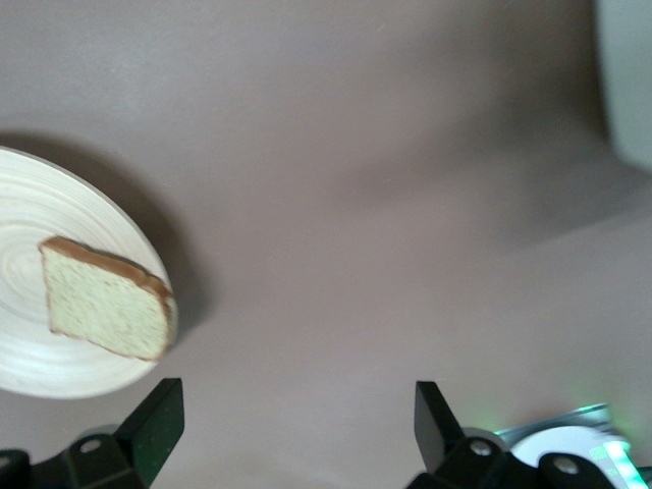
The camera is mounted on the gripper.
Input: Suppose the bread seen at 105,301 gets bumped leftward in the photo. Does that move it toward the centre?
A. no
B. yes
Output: A
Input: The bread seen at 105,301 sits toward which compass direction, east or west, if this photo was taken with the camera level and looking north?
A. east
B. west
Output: B
